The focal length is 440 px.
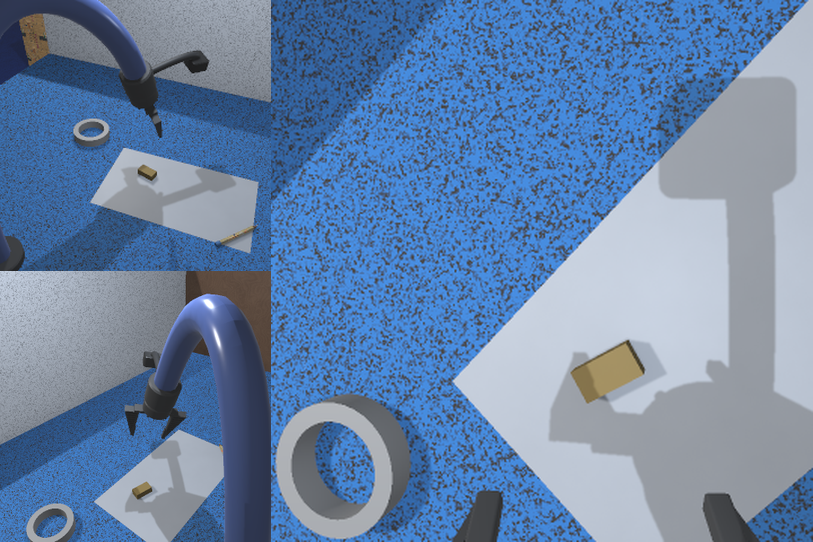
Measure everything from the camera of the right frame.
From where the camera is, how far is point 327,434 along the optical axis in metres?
0.384

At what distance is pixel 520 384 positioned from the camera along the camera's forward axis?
33.4cm

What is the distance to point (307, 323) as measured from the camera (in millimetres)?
389

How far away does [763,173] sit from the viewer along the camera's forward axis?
28.3 cm

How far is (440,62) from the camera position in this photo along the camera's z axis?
35.1 cm

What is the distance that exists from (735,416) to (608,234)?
0.151 meters

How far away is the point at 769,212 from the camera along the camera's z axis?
282mm

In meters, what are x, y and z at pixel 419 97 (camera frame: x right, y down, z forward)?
(-0.096, -0.137, 0.356)

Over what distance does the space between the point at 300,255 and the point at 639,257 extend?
28.5cm

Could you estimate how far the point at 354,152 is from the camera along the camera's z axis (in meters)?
0.374

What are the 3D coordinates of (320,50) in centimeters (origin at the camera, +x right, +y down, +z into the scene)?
(-18.4, -18.4, 38.3)

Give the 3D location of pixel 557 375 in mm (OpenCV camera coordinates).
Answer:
(12, 77, 325)

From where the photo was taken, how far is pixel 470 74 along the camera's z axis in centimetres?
34.3

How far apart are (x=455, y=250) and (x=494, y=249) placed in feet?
0.106

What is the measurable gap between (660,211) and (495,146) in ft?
0.435

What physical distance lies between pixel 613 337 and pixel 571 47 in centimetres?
21.2

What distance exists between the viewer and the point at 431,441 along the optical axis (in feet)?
1.169
